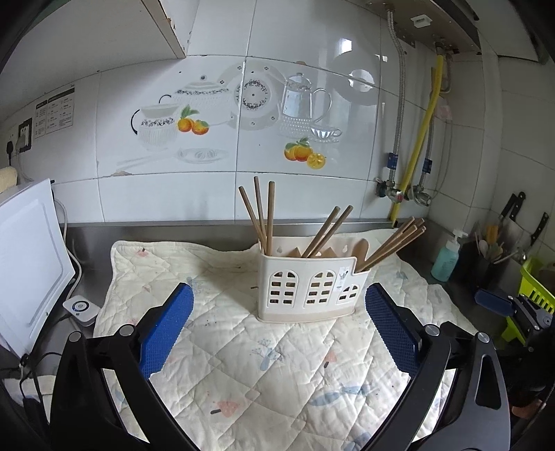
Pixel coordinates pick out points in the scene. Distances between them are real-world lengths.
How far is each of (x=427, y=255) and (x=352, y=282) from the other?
48.2 centimetres

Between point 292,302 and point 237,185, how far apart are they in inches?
10.28

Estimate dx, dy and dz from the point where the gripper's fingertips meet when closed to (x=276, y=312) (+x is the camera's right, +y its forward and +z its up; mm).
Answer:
(-5, 216, -117)

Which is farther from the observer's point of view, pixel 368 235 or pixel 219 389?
pixel 368 235

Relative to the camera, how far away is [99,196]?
1.181ft

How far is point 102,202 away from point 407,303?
74.3 centimetres

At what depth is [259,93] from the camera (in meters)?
0.372

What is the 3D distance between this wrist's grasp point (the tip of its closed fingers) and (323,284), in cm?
21.8

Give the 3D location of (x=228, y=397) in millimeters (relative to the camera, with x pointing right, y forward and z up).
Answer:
(-69, 210, -231)

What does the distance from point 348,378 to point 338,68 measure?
60.4 centimetres

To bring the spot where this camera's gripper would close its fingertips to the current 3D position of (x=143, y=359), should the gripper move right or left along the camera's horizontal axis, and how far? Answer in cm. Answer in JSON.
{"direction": "left", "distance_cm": 5.0}

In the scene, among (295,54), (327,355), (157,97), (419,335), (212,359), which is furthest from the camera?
(295,54)

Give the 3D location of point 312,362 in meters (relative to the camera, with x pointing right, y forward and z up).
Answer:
(0.050, 0.279, -0.214)

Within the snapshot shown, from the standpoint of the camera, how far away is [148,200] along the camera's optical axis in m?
0.402

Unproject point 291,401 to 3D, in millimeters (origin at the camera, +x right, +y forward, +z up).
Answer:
(16, 214, -240)

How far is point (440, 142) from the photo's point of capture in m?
0.530

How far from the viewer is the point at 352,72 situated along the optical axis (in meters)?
0.390

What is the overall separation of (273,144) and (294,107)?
0.094 metres

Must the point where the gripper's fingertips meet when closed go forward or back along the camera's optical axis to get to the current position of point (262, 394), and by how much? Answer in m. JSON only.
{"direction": "forward", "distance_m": 0.091}

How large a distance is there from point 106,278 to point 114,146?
0.307 metres

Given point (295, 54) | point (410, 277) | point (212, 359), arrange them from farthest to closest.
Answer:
1. point (410, 277)
2. point (295, 54)
3. point (212, 359)

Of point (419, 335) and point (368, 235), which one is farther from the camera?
point (368, 235)

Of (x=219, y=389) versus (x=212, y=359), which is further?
(x=212, y=359)

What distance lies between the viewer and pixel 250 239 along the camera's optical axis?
47.4 cm

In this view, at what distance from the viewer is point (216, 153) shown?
0.404 metres

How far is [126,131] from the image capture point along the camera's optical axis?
0.328m

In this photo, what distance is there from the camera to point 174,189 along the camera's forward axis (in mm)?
411
